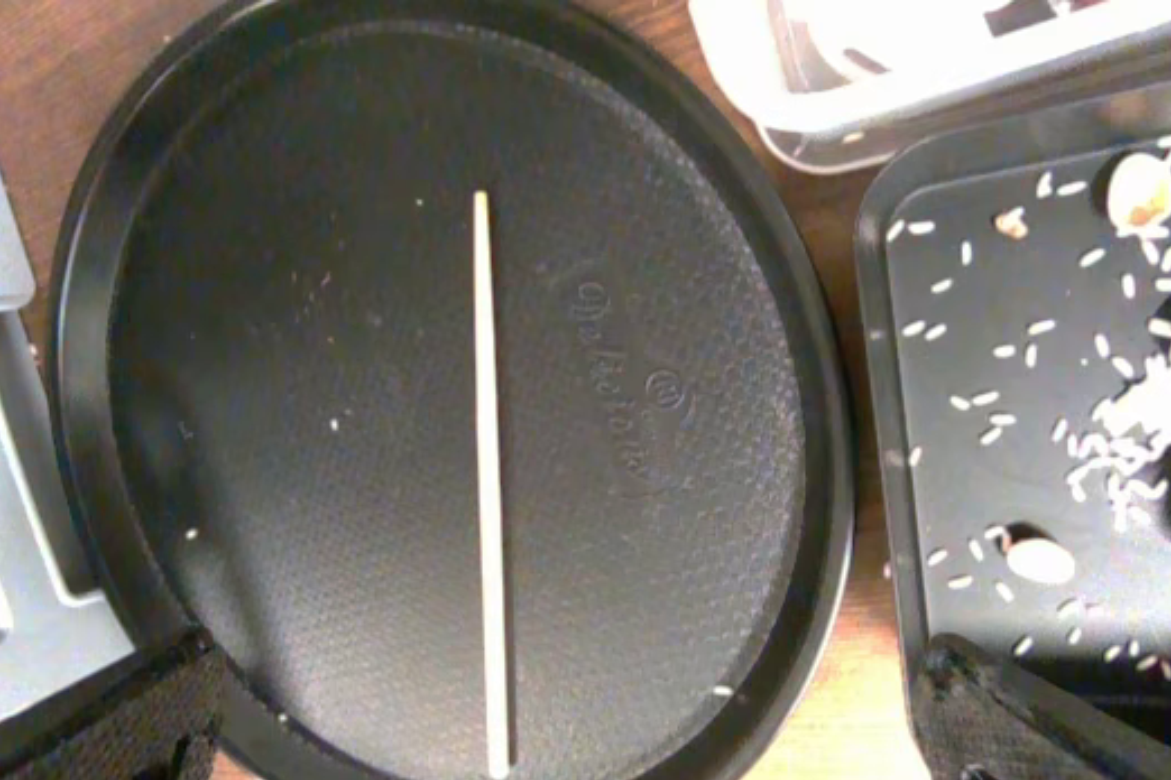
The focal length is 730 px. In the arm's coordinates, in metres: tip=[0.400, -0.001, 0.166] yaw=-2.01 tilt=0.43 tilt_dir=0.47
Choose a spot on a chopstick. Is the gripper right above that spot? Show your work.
Chopstick: at (485, 335)
Where the gripper would land: (737, 426)
Gap right in the image ≈ -0.096 m
Gap up in the image ≈ 0.028 m
Image right, in the arm's axes = (cos(yaw), sin(yaw)) = (cos(-2.01), sin(-2.01)) = (-0.425, -0.905)
Image up, in the arm's axes = (-sin(yaw), cos(yaw)) = (0.905, -0.425)
Move = gap right × image right + gap up × image up = -0.096 × (-0.425, -0.905) + 0.028 × (0.905, -0.425) = (0.066, 0.075) m
Goal = tip + move = (0.400, -0.001) + (0.066, 0.075) = (0.466, 0.074) m
Length of the move = √(0.066² + 0.075²) = 0.100 m
Lined up (within 0.02 m)? 0.100 ≥ 0.02, so no
